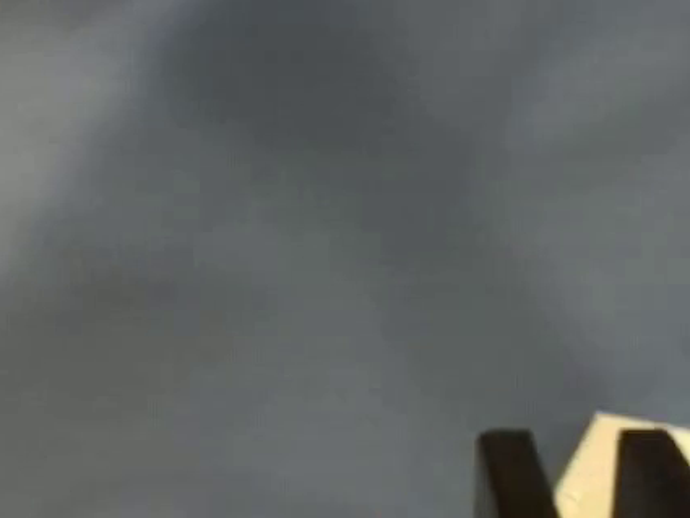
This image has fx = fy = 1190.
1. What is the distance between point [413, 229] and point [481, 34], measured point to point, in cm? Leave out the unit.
12.9
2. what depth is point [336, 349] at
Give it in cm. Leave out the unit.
45.8
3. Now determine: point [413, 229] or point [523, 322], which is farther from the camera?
point [413, 229]
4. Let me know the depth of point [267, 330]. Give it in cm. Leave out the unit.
48.4
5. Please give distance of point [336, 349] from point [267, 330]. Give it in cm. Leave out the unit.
3.9
